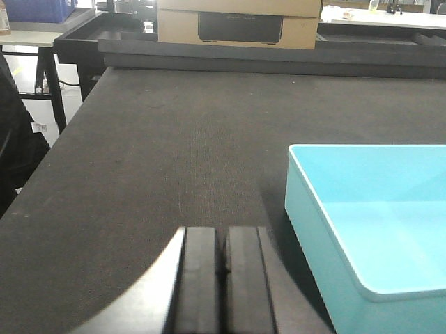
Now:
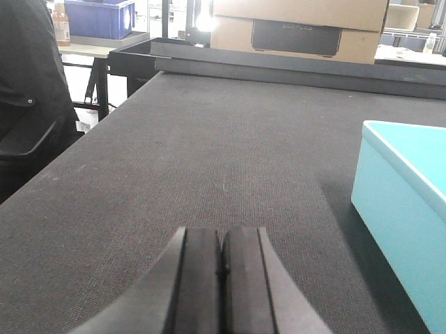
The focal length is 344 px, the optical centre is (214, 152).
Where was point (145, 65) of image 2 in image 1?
[95, 52]
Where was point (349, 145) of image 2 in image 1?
[288, 144]
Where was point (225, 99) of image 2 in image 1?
[177, 98]
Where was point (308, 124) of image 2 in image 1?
[253, 122]
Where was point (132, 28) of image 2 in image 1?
[75, 5]
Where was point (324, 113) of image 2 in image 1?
[268, 107]
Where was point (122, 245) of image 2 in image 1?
[96, 279]
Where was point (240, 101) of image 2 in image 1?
[192, 100]
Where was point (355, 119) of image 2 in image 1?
[295, 111]
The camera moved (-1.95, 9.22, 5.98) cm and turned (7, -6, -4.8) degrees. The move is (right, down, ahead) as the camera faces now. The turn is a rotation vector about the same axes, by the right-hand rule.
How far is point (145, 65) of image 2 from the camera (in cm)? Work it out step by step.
Same point in image 1: (95, 52)
Lens distortion: small
Without the rotation = (95, 52) rotated by (-7, 6, 4.8) degrees = (143, 91)
Shift in y = 91 - 65 = 26 px
Pixels from centre = 91 - 152 = -61 px
Depth = (focal length × move down - pixels from centre × move ahead) / shift = (344 × 9.22 - (-61) × 5.98) / 26 = (3171.68 - (-364.78)) / 26 = 3536.46 / 26 = 136.0 cm
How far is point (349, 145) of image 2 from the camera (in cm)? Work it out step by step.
Same point in image 1: (288, 144)
Lens distortion: small
Without the rotation = (288, 144) rotated by (-7, 6, 4.8) degrees = (326, 195)
Shift in y = 195 - 145 = 50 px
Pixels from centre = 195 - 152 = 43 px
Depth = (focal length × move down - pixels from centre × move ahead) / shift = (344 × 9.22 - 43 × 5.98) / 50 = (3171.68 - 257.14) / 50 = 2914.54 / 50 = 58.3 cm
